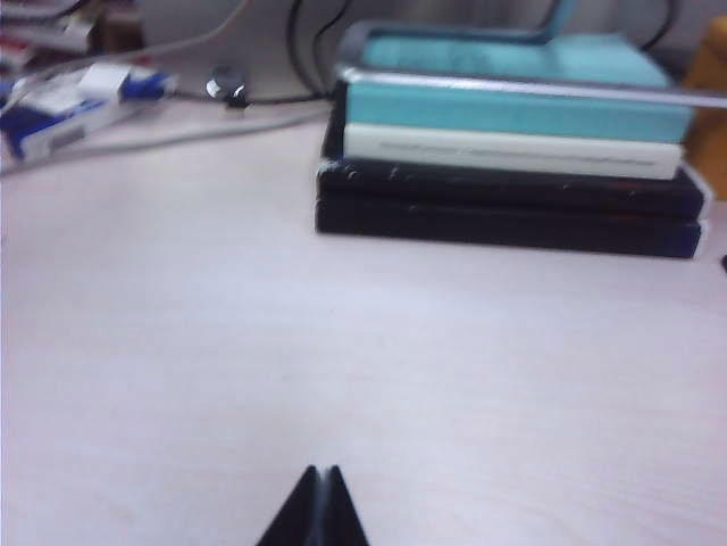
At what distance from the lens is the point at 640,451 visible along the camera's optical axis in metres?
0.27

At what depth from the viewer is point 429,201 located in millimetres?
392

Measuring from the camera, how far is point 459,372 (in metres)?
0.30

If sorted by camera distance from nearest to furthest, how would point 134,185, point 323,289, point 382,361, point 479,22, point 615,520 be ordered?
1. point 615,520
2. point 382,361
3. point 323,289
4. point 134,185
5. point 479,22

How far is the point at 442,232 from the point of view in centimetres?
39.8

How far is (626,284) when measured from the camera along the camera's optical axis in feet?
1.24

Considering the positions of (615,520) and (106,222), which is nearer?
(615,520)

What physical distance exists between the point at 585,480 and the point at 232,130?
1.469 ft

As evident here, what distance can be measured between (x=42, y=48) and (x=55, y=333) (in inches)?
18.99

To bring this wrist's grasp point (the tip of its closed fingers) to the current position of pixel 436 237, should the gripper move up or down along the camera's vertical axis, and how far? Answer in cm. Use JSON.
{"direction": "up", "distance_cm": 6.4}

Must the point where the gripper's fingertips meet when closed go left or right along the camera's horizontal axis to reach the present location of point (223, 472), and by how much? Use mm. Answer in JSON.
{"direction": "left", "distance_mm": 61}

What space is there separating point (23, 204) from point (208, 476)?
0.30 metres

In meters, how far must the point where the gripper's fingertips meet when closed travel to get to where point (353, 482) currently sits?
0.16

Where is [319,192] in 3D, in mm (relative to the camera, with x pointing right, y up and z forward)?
(-38, 60, 392)

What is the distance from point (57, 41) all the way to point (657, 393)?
2.325 ft

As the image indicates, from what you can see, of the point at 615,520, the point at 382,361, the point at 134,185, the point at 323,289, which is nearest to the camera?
the point at 615,520

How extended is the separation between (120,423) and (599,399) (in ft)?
0.85

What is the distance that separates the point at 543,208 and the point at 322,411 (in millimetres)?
230

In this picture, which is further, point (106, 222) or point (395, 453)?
point (106, 222)

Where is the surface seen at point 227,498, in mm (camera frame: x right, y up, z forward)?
(-65, -104, 238)

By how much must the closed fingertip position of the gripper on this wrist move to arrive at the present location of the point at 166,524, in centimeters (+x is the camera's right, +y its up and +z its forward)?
(-8.0, -7.4, 13.1)

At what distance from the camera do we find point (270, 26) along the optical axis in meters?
0.57

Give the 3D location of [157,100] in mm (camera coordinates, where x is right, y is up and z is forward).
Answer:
(-219, 176, 536)

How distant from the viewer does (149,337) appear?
1.024 feet

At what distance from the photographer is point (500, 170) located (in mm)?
396

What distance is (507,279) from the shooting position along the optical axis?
374 millimetres
